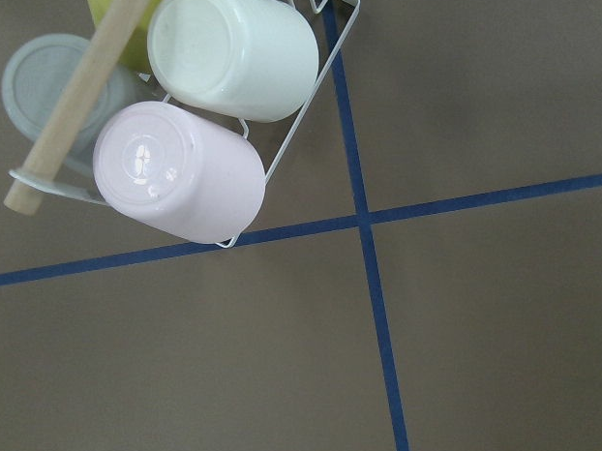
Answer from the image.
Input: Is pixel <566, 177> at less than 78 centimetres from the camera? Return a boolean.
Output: true
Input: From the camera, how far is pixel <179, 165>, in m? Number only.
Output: 0.212
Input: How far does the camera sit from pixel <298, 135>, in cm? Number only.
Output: 37.2
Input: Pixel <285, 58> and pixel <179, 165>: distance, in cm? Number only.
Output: 8.5
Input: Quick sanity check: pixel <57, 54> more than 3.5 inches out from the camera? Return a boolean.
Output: true
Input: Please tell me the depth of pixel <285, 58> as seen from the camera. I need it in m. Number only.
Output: 0.243
